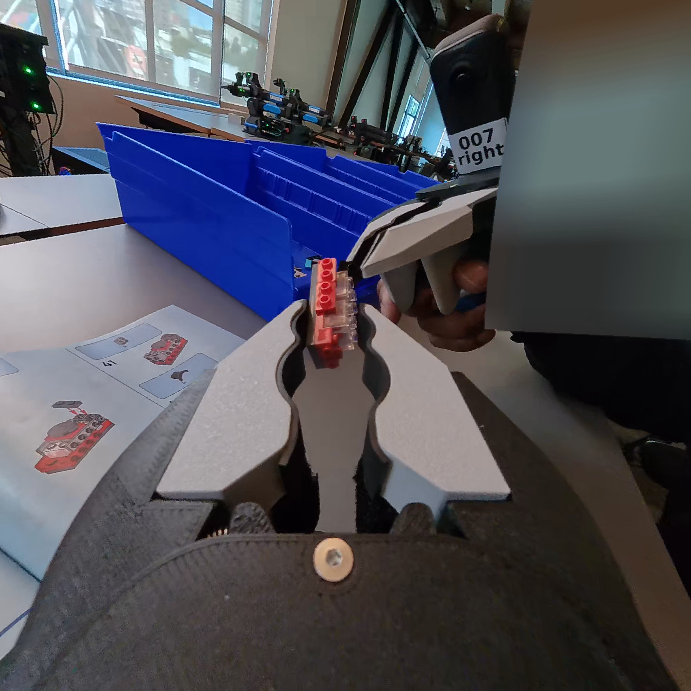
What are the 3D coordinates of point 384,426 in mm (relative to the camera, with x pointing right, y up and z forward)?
(9, -19, 78)

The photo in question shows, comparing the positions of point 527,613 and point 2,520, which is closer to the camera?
point 527,613

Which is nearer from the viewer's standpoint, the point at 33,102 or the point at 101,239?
the point at 101,239

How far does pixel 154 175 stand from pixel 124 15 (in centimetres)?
325.5

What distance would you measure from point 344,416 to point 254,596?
19.8 cm

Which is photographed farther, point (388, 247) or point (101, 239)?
point (101, 239)

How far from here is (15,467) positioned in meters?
0.132

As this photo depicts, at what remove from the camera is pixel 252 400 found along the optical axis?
0.273ft

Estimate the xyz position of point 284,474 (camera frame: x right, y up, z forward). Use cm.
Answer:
(-1.3, -2.8, 7.1)

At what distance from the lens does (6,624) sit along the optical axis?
0.357 ft

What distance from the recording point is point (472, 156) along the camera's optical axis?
0.774 ft

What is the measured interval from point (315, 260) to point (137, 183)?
0.719 feet

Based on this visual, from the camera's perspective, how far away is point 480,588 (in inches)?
1.92

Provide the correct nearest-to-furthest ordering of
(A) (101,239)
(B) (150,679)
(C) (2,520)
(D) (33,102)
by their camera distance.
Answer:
(B) (150,679), (C) (2,520), (A) (101,239), (D) (33,102)

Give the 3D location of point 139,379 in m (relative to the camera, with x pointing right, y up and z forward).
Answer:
(-0.135, -0.022, 0.208)

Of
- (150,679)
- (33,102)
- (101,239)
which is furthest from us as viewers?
(33,102)

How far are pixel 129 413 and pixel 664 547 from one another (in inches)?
13.85

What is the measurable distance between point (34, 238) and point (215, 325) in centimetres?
23.7

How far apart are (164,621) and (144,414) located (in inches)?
6.51

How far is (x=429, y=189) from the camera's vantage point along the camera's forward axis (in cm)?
23.1

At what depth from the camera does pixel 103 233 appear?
1.179ft

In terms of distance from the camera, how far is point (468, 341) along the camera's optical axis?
0.249 metres

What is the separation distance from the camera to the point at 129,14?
2259 millimetres
